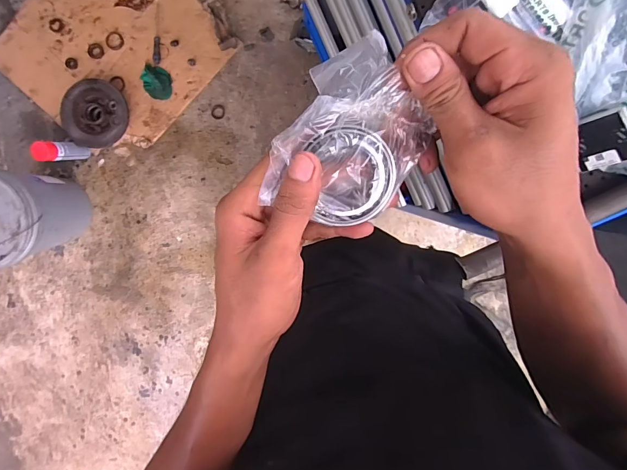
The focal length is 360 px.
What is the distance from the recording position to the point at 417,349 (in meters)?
0.335

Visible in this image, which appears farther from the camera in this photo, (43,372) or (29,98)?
(43,372)

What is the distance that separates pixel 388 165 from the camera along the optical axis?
22.5 centimetres

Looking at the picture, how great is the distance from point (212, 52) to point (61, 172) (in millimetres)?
747

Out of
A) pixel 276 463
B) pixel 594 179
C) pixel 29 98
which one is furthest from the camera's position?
pixel 29 98

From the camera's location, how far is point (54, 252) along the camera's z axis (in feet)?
4.545

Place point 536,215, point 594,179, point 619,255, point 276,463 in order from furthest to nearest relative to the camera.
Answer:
point 619,255 > point 594,179 > point 276,463 > point 536,215

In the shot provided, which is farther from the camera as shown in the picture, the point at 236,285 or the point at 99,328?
the point at 99,328

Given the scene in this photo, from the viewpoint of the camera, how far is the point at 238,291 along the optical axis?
0.220 metres

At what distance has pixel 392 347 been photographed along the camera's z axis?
336mm

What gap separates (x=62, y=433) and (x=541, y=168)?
1.952 m

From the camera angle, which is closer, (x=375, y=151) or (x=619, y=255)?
(x=375, y=151)

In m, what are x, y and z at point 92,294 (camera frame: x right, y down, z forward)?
(-0.897, 0.238, 1.418)

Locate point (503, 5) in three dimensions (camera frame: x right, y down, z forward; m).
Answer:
(0.191, -0.234, 0.373)

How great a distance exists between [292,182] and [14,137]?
162.0 cm

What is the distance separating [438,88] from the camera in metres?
0.198

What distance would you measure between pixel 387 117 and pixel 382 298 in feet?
0.792

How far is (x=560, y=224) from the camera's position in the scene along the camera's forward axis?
0.216m

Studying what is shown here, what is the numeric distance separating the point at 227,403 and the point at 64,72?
5.020ft

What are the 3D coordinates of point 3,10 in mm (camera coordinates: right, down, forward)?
(-1157, -836, 1209)

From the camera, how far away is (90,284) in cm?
142.6

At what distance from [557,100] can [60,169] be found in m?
1.593

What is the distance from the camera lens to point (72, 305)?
4.669ft
